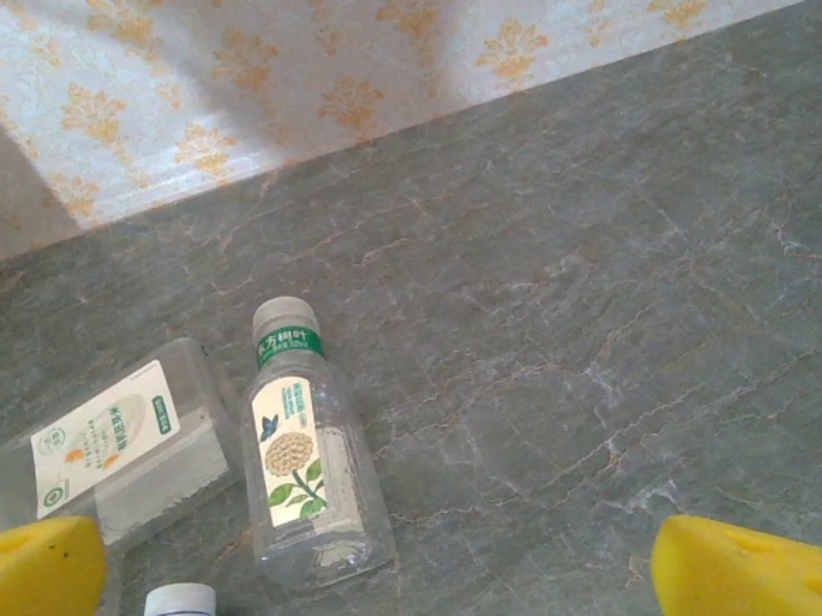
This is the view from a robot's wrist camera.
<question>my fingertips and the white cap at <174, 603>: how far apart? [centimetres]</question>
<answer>20.2</answer>
